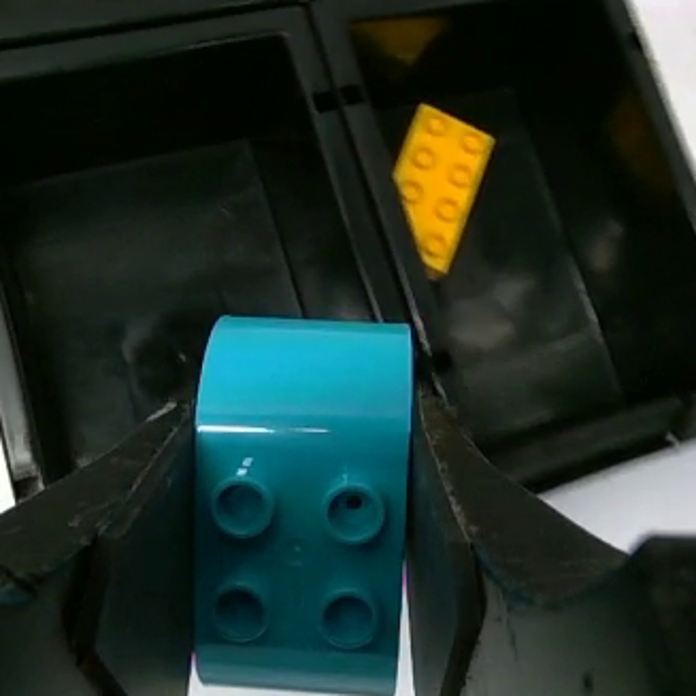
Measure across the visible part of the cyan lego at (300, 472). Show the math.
Physical size ≈ 5.8 cm
Opposite edges: (288, 688), (309, 322)
Size in pixels = sqrt((309 - 288)^2 + (688 - 322)^2) = 367 px
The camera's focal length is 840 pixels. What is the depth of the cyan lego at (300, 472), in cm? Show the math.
Distance from the camera = focal length * physical size / size in pixels = 840 * 5.8 / 367 = 13.3 cm
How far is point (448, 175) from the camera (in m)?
0.33
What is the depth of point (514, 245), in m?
0.35
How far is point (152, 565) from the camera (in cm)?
10.2
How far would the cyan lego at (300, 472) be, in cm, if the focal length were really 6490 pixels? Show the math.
Distance from the camera = focal length * physical size / size in pixels = 6490 * 5.8 / 367 = 102.6 cm
